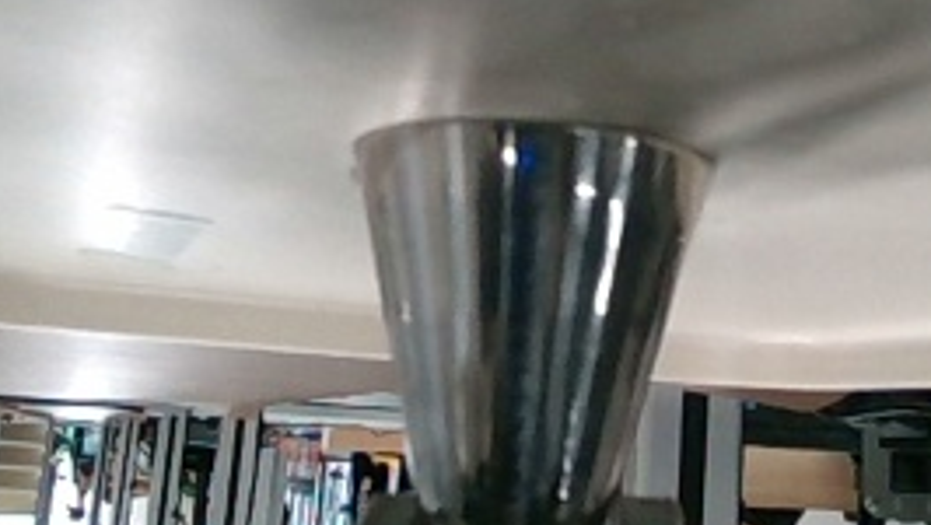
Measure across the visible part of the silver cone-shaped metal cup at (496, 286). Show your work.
True span ≈ 4.3 cm
Edges: (431, 518), (543, 124)
Span in pixels = sqrt((543 - 431)^2 + (518 - 124)^2) = 410 px
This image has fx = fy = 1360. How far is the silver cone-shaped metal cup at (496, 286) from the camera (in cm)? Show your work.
Distance from the camera = focal length * true span / span in pixels = 1360 * 4.3 / 410 = 14.3 cm
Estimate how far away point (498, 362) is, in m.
0.14
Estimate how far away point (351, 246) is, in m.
0.23
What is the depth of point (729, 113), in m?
0.14
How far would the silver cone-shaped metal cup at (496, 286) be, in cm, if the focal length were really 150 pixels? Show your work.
Distance from the camera = focal length * true span / span in pixels = 150 * 4.3 / 410 = 1.6 cm
